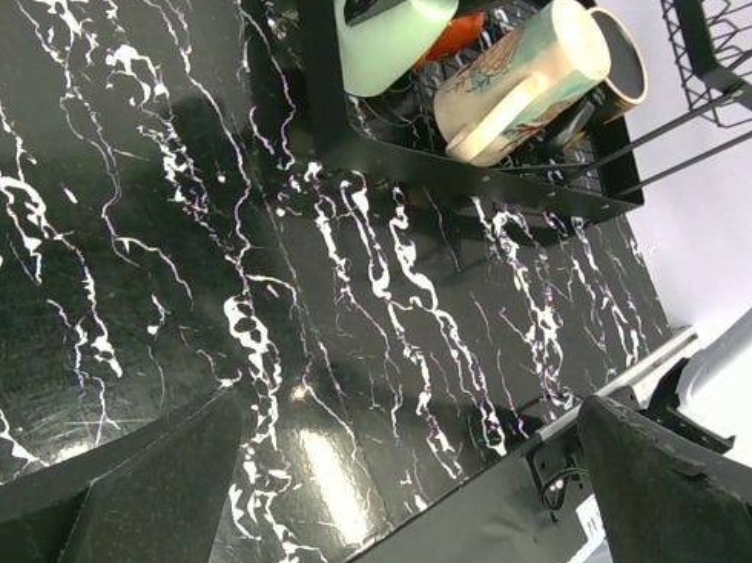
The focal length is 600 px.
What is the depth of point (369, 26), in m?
0.439
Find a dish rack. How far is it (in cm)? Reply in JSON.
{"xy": [745, 80], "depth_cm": 44.6}
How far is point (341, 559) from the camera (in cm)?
42.1
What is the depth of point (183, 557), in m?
0.115
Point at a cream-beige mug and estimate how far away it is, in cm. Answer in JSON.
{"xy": [530, 77], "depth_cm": 48.4}
